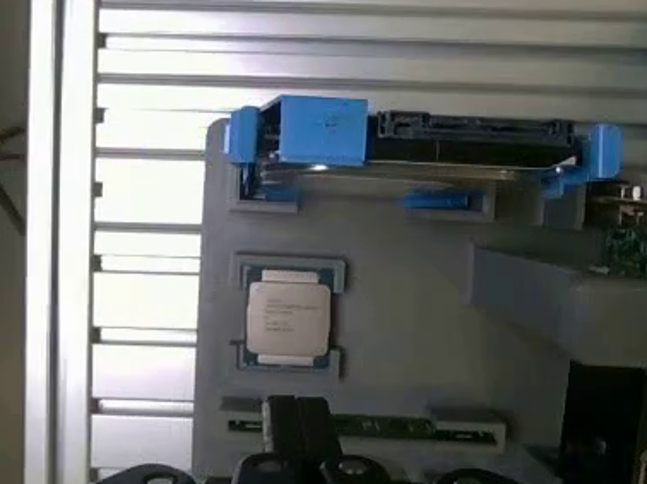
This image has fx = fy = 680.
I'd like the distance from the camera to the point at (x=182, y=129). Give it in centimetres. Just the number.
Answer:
35.7
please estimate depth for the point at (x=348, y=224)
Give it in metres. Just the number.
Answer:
0.361
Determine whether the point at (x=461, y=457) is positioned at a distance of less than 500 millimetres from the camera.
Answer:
yes
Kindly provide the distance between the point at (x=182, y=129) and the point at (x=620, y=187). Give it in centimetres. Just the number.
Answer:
21.6
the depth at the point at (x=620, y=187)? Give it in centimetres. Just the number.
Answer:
32.4
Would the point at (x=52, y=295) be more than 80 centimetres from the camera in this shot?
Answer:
no
